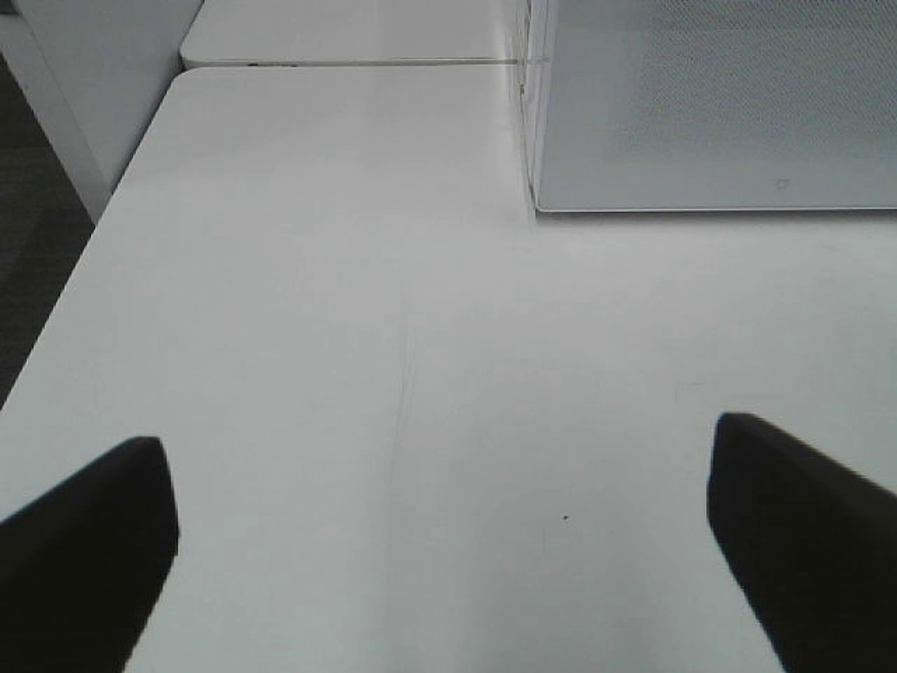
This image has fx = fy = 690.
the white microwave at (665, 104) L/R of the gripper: right
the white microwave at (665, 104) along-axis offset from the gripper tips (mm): 372
